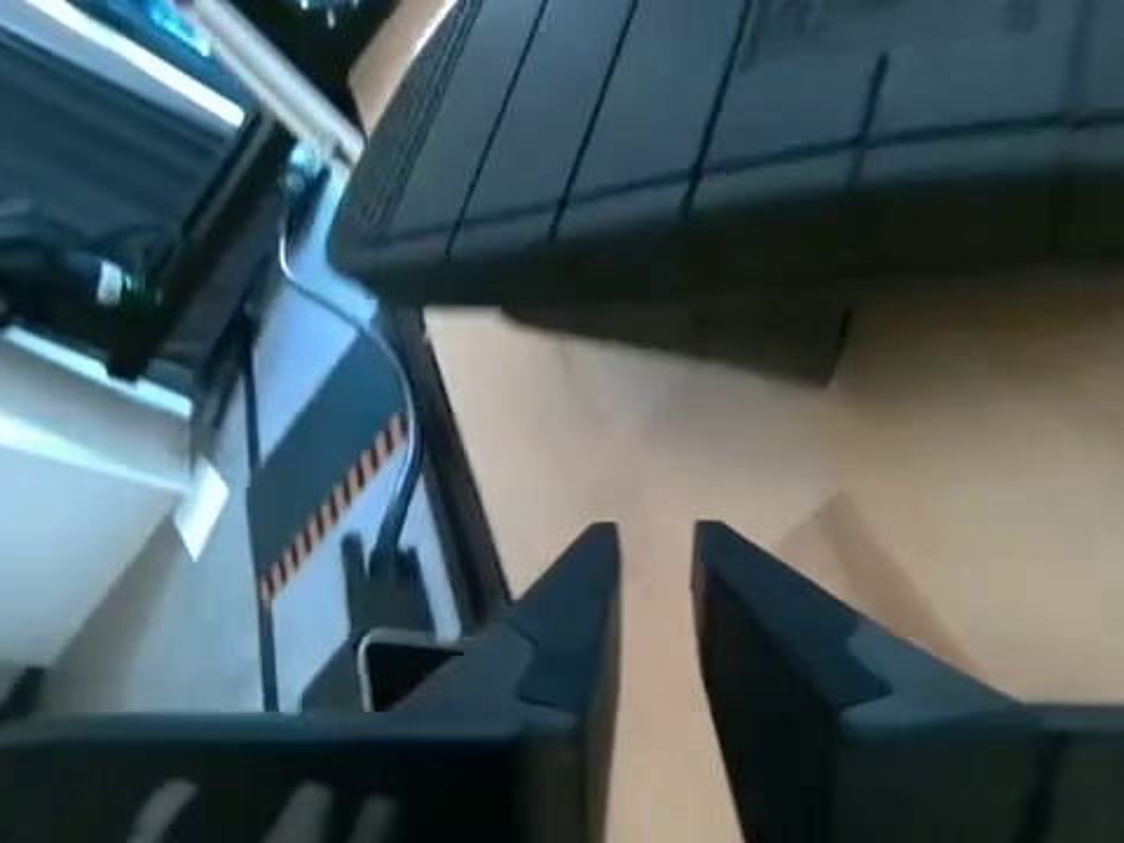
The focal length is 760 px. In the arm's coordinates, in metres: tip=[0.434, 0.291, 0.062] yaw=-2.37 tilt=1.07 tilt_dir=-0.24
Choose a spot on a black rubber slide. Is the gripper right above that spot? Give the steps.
Black rubber slide: pixel (640, 151)
Spot straight below the gripper: (863, 624)
Error right in the image ≈ 0.007 m (as if seen from straight overhead; perspective puts the point's pixel left of the landing spot)
Error up in the image ≈ 0.067 m
Image right, in the arm's axes = (cos(yaw), sin(yaw)) = (cos(-2.37), sin(-2.37)) = (-0.717, -0.697)
Image up, in the arm's axes = (-sin(yaw), cos(yaw)) = (0.697, -0.717)
Move = error right · image right + error up · image up = 0.007 · (-0.717, -0.697) + 0.067 · (0.697, -0.717) = (0.042, -0.053) m
Goal = tip + move = (0.434, 0.291) + (0.042, -0.053) = (0.476, 0.238) m
Distance to move = √(0.042² + (-0.053)²) = 0.068 m
Lined up (within 0.02 m)? 0.068 ≥ 0.02, so no
